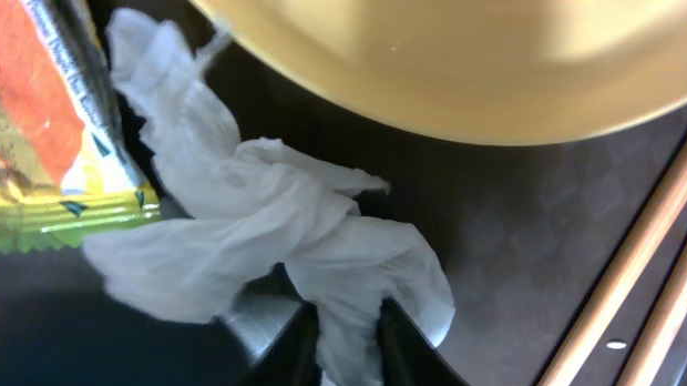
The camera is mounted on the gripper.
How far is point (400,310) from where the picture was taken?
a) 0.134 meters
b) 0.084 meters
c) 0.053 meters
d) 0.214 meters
b) 0.084 meters
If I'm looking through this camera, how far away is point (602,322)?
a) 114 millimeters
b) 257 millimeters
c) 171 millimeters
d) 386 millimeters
a) 114 millimeters
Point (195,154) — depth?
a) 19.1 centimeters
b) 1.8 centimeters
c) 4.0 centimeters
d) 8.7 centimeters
d) 8.7 centimeters
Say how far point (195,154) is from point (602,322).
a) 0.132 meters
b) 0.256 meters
a) 0.132 meters
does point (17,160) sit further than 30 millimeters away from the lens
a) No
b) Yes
b) Yes
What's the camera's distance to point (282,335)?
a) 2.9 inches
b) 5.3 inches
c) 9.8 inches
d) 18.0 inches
a) 2.9 inches
